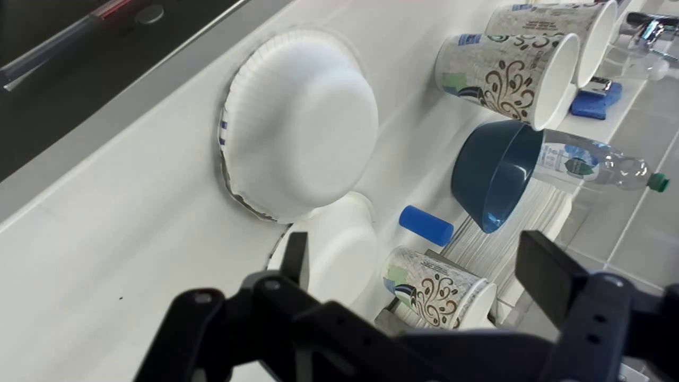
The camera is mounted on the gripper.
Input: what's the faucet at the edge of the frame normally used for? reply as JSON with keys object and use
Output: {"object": "faucet", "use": "dispensing and controlling running water"}
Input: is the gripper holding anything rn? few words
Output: nothing, fingers are open
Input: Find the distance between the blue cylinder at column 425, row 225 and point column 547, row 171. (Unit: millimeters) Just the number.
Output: 440
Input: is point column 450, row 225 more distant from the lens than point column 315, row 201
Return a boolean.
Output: true
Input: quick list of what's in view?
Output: paper bowls, patterned paper cups, blue bowl, plastic bottle, blue cylinder, faucet
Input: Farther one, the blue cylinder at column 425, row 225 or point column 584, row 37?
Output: blue cylinder at column 425, row 225
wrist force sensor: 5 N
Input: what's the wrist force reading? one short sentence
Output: The wrist force sensor reads 5 N.
